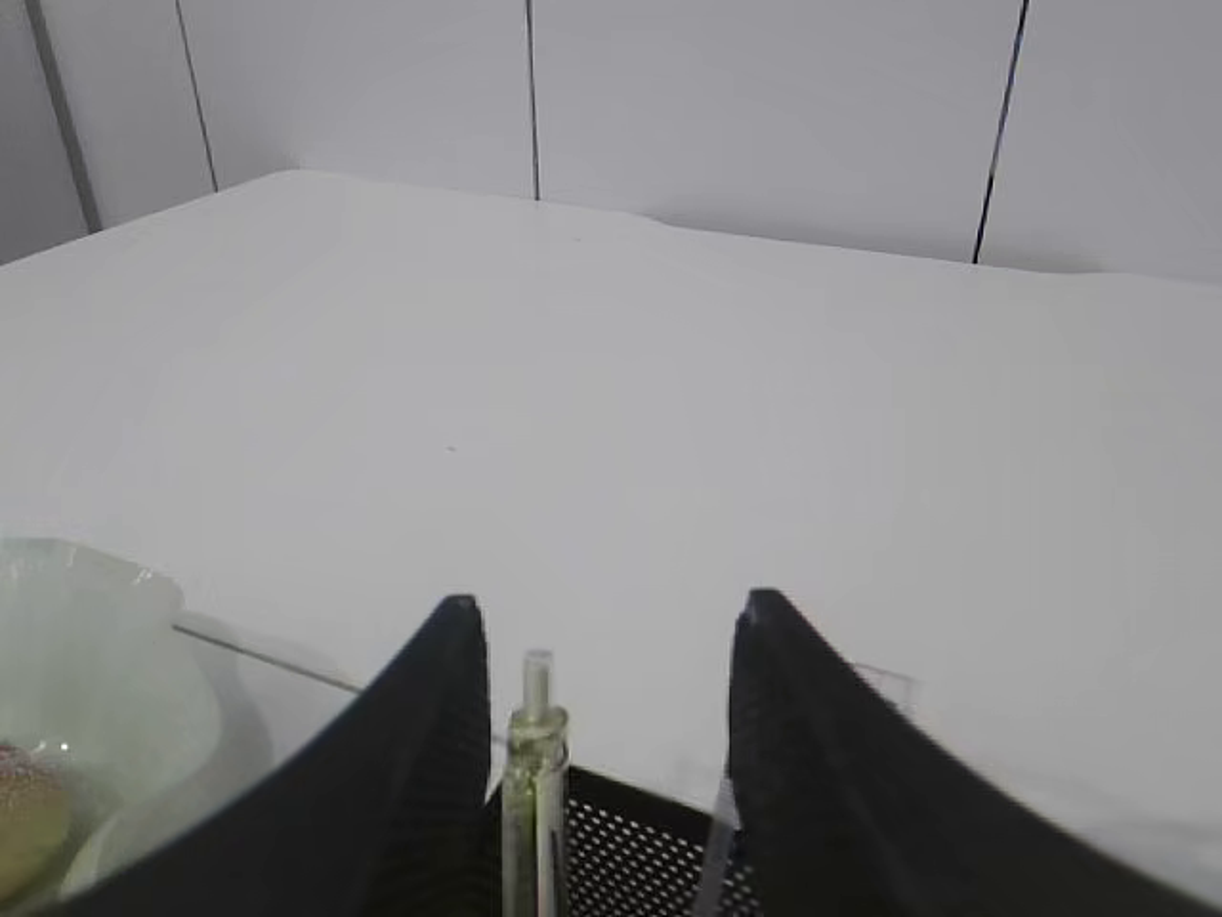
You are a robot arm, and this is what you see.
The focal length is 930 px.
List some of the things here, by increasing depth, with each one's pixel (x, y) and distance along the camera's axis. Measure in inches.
1. clear plastic tube: [535, 774], 6.7 in
2. brown round food: [35, 814], 10.2 in
3. translucent white bowl: [96, 679], 12.2 in

